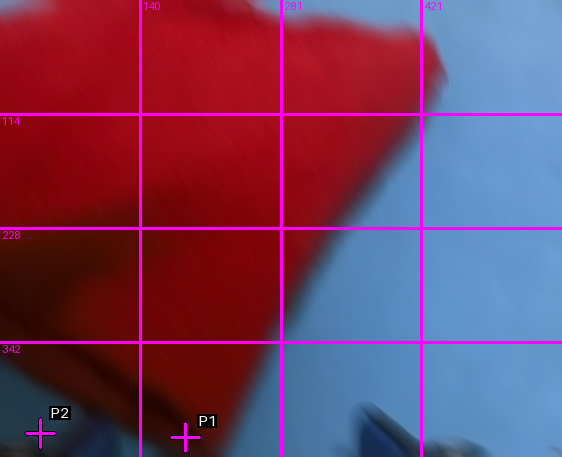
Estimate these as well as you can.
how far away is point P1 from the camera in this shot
15.3cm from the camera.
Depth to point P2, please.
I'd estimate 14.8cm.
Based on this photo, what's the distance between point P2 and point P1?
Around 4.5cm, point to point.
